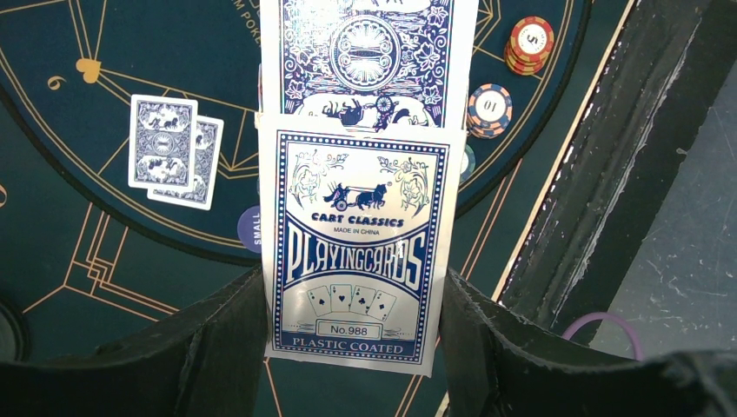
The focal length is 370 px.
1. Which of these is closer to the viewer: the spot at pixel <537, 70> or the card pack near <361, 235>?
the card pack near <361, 235>
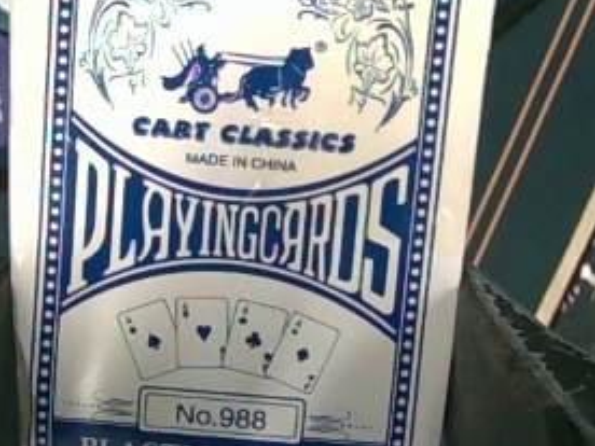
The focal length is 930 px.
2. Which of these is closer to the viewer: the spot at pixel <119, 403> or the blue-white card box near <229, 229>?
the spot at pixel <119, 403>
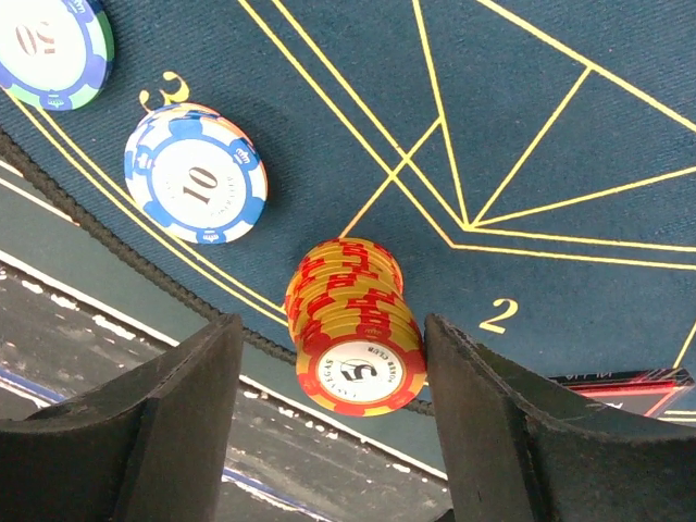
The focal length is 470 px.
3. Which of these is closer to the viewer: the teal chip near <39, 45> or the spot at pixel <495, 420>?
the spot at pixel <495, 420>
